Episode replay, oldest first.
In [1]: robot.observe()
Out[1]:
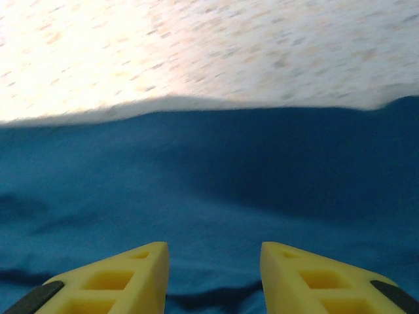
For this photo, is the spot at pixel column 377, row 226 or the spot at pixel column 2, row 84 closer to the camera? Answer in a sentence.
The spot at pixel column 377, row 226 is the nearer one.
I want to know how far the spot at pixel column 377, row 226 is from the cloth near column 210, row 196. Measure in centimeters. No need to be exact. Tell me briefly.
Estimated: 8cm.
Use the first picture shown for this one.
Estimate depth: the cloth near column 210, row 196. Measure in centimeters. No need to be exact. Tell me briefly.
14cm or so.
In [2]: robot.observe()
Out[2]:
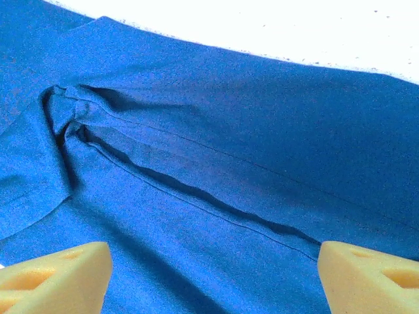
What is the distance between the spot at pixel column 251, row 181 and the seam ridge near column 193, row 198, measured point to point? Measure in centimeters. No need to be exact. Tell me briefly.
~4cm
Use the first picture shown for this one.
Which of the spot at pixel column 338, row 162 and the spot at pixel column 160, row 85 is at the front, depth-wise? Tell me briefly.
Looks like the spot at pixel column 338, row 162.
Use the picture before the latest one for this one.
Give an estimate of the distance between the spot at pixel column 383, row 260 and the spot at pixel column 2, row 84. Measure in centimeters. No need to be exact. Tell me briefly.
About 25cm.
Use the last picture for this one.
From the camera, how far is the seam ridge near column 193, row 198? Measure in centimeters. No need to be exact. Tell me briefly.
Close to 18cm.
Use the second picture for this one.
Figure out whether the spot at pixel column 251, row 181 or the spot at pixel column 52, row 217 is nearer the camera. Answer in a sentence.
The spot at pixel column 251, row 181 is closer.
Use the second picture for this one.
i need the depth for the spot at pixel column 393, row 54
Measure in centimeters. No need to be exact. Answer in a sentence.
The spot at pixel column 393, row 54 sits about 16cm away.
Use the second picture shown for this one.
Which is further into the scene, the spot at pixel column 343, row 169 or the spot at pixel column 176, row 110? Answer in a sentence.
I'd go with the spot at pixel column 176, row 110.
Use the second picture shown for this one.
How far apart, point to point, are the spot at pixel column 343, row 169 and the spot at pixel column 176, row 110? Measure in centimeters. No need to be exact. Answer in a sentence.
It comes to 12cm.
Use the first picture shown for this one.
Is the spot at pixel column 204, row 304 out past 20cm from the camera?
No
